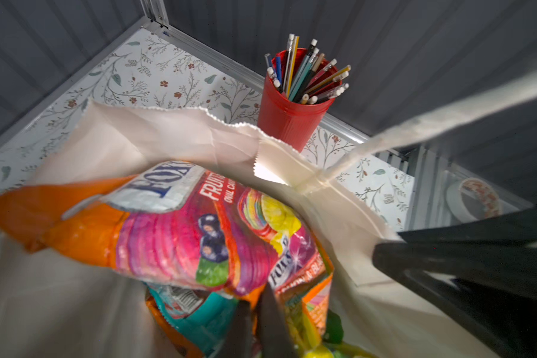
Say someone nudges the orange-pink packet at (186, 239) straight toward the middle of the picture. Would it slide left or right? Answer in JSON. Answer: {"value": "right"}
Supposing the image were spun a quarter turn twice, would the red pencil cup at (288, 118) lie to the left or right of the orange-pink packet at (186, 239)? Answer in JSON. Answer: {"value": "left"}
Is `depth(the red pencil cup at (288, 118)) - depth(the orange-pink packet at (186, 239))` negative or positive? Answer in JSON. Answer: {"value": "positive"}
